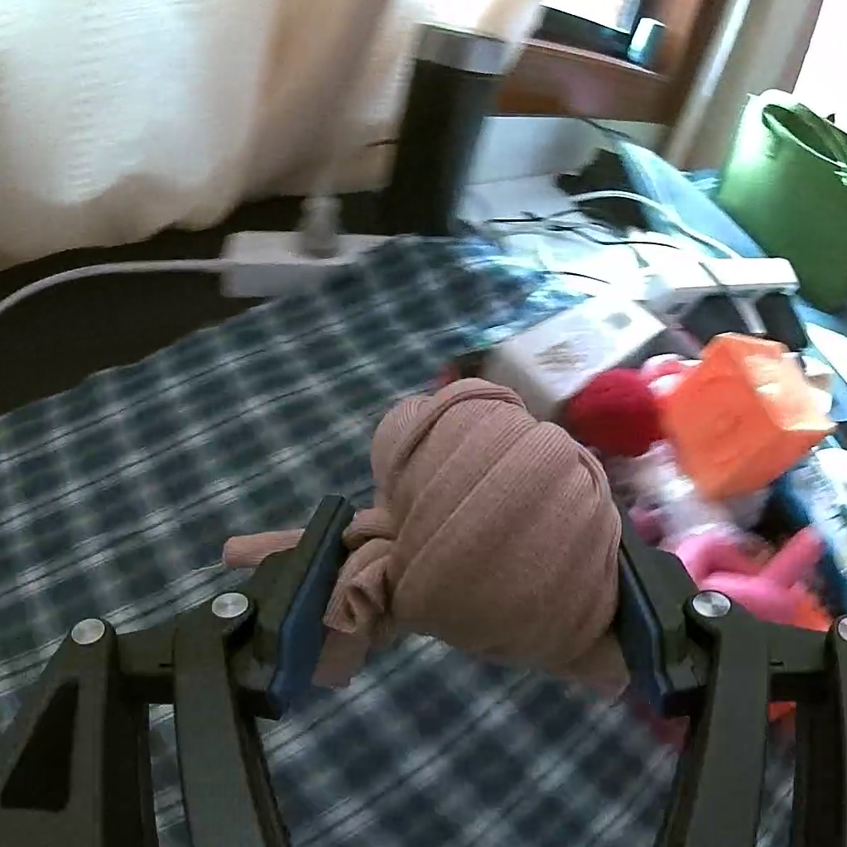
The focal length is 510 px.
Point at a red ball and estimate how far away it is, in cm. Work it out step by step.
Position in the image: (613, 416)
Edges: (588, 383), (644, 452)
Size in pixels = √((644 − 588)² + (452 − 383)²) = 89 px
Actual size ≈ 3.9 cm
Depth = focal length × actual size ÷ size in pixels = 510 × 3.9 ÷ 89 = 22.3 cm
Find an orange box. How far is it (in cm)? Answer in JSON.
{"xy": [746, 416], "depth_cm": 19.4}
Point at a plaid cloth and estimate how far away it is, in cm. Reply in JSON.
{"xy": [194, 441], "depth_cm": 23.9}
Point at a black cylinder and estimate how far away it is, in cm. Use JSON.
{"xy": [456, 71], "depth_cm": 30.6}
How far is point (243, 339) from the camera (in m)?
0.29
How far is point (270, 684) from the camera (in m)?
0.06
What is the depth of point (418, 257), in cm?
35.4
